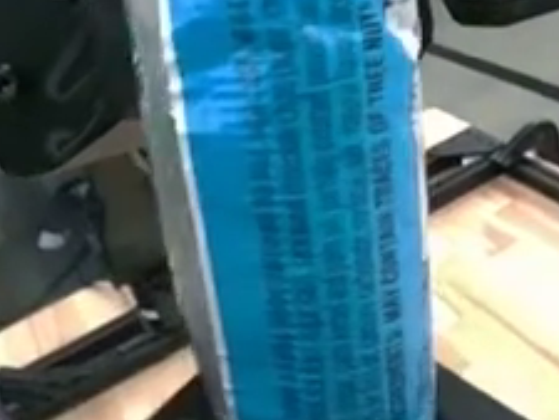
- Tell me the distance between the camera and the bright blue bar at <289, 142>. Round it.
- 0.07 m
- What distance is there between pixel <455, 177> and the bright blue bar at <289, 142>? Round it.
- 0.78 m
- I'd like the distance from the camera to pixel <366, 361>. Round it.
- 0.08 m
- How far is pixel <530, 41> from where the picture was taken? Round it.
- 3.05 m
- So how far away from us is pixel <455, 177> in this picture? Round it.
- 0.84 m
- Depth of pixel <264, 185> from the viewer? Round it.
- 0.07 m
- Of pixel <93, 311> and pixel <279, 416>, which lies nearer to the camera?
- Pixel <279, 416>
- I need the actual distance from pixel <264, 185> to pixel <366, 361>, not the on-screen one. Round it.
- 0.02 m
